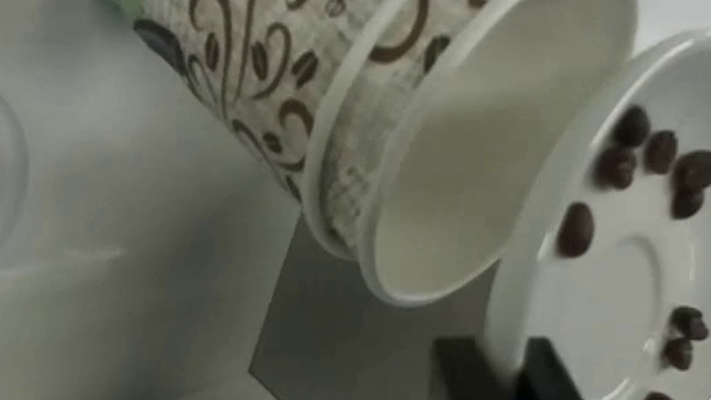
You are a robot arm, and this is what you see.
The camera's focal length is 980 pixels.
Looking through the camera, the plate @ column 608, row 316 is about 20.6cm away.
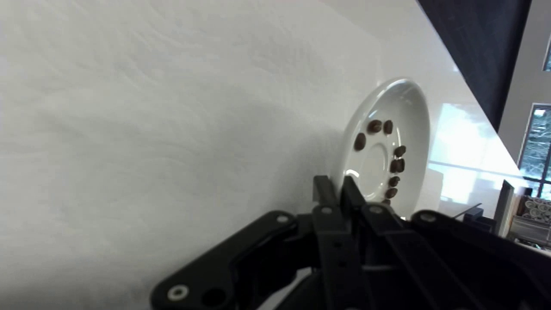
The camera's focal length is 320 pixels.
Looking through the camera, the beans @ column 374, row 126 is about 18.6cm away.
